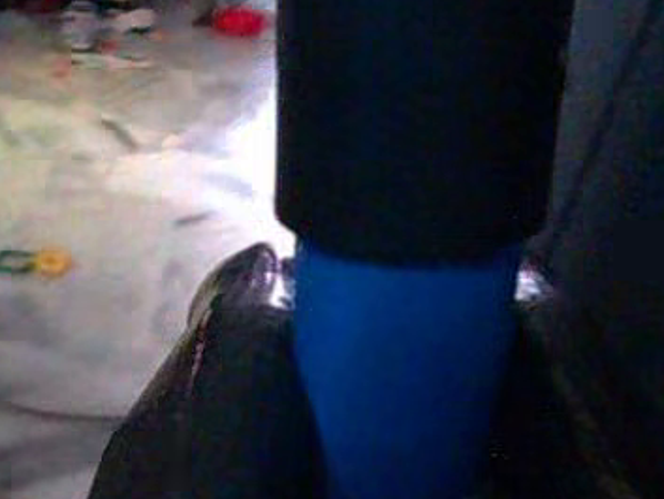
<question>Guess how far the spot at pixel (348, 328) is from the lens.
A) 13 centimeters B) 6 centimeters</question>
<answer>B) 6 centimeters</answer>
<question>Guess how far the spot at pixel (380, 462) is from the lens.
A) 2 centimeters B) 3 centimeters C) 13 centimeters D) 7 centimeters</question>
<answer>D) 7 centimeters</answer>
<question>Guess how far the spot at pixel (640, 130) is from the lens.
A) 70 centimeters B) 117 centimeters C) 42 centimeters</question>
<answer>A) 70 centimeters</answer>
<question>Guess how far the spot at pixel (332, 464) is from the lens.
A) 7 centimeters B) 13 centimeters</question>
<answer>A) 7 centimeters</answer>
